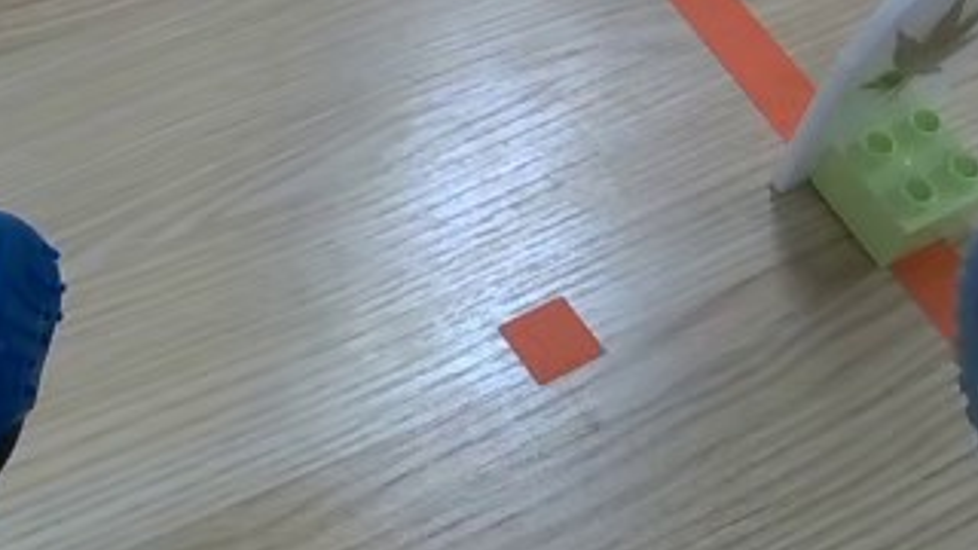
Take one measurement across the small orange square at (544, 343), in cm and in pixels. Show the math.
Physical size: about 1.9 cm
Opposite edges: (519, 358), (583, 322)
Size in the image = sqrt((583 - 519)^2 + (358 - 322)^2) = 73 px
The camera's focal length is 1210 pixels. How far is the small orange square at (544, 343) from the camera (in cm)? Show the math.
Depth = focal length * physical size / size in the image = 1210 * 1.9 / 73 = 31.5 cm
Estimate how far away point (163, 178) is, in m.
0.33
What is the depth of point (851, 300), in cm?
31.1
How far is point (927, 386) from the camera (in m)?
0.30
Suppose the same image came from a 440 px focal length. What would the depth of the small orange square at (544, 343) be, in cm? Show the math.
Depth = focal length * physical size / size in the image = 440 * 1.9 / 73 = 11.5 cm
